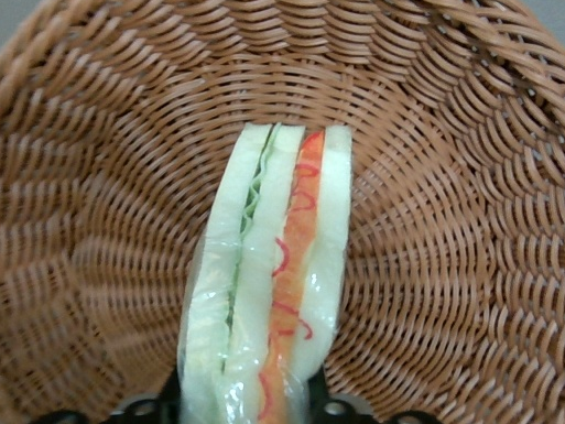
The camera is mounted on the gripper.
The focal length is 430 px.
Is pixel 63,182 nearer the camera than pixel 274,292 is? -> No
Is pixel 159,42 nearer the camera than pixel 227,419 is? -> No
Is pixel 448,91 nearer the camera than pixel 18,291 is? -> Yes
